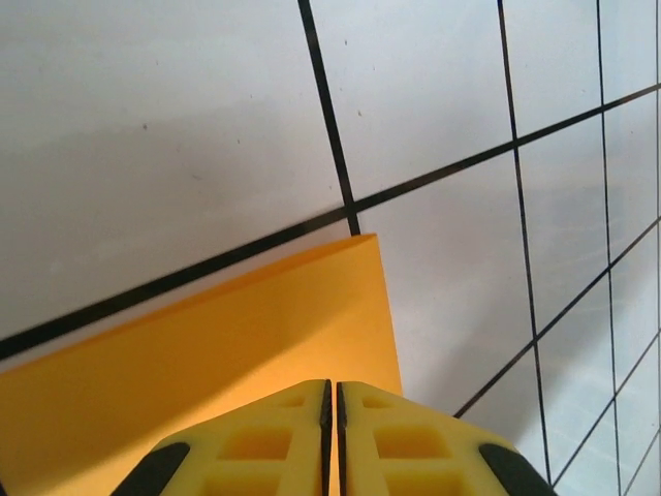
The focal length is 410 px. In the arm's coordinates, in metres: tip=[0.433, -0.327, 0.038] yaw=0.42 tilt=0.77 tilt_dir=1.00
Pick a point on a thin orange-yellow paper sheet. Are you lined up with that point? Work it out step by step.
Thin orange-yellow paper sheet: at (86, 408)
Spot straight below the gripper: (284, 372)
Offset right in the image ≈ -0.046 m
Offset up in the image ≈ 0.002 m
Image right, in the arm's axes = (cos(yaw), sin(yaw)) = (cos(0.42), sin(0.42)) = (0.913, 0.408)
Image up, in the arm's axes = (-sin(yaw), cos(yaw)) = (-0.408, 0.913)
Move = offset right * image right + offset up * image up = -0.046 * (0.913, 0.408) + 0.002 * (-0.408, 0.913) = (-0.043, -0.017) m
New position = tip + move = (0.433, -0.327) + (-0.043, -0.017) = (0.390, -0.344) m
Length of the move = sqrt((-0.043)^2 + (-0.017)^2) = 0.046 m
Lined up (within 0.02 m)? 0.046 >= 0.02, so no
